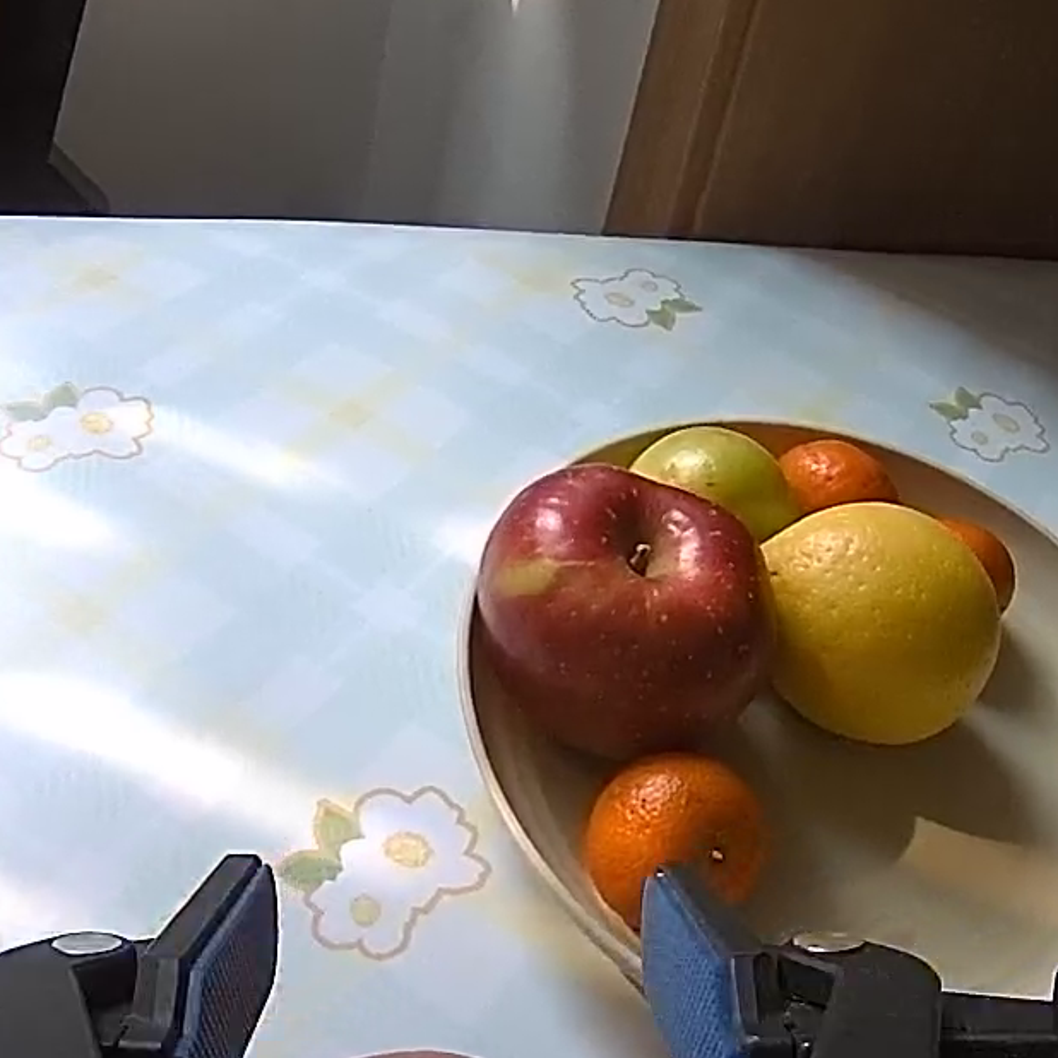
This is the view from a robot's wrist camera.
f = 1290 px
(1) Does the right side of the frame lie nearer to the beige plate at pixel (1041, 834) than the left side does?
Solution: yes
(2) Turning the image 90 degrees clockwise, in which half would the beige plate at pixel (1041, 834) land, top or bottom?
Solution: bottom
